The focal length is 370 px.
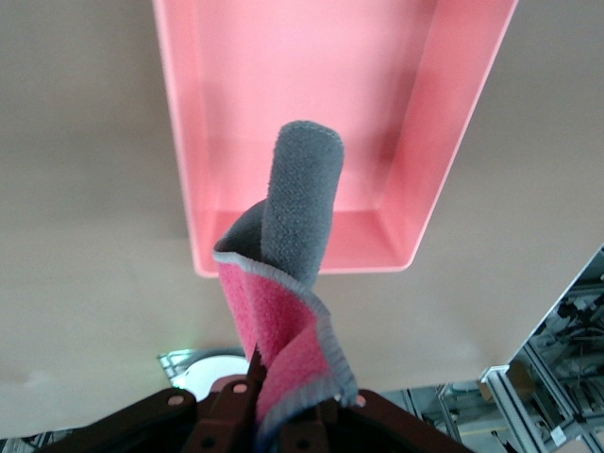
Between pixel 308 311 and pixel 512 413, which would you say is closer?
pixel 308 311

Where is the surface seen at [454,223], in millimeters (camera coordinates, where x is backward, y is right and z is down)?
(-529, 218, -7)

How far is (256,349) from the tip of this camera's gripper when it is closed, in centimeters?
2.0

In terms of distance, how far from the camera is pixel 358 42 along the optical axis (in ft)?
1.15

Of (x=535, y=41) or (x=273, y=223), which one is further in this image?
(x=535, y=41)

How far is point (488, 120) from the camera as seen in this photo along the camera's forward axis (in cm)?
42.4

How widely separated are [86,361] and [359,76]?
65.5 centimetres

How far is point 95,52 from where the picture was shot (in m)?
0.33

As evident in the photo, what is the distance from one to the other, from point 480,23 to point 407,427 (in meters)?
0.30

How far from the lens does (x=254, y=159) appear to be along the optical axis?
421 millimetres

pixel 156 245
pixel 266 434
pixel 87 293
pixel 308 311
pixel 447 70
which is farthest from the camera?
pixel 87 293

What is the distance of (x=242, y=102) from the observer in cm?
37.5

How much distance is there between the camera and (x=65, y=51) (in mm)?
324

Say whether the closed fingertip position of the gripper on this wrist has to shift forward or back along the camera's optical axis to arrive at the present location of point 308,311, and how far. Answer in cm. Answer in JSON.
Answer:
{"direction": "back", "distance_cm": 3.0}

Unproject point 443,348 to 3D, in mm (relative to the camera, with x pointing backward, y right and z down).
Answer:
(-776, 296, 258)

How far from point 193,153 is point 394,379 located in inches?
28.89

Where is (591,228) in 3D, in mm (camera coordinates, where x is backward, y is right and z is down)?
(-574, 455, 1)

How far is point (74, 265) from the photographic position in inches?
19.38

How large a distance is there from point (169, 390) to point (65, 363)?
0.68 m

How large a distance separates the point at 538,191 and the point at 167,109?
49.2 centimetres

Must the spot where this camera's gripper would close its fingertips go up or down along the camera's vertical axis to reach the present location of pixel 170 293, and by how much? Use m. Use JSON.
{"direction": "down", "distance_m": 0.039}

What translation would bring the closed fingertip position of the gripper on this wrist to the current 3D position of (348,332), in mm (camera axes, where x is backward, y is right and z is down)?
(-524, 94, 138)

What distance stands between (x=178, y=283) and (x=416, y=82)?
0.42 metres

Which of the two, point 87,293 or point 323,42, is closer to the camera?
point 323,42

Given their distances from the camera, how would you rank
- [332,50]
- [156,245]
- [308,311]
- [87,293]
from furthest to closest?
[87,293], [156,245], [332,50], [308,311]

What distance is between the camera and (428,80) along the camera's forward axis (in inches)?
14.05

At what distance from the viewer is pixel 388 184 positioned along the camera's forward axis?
462 millimetres
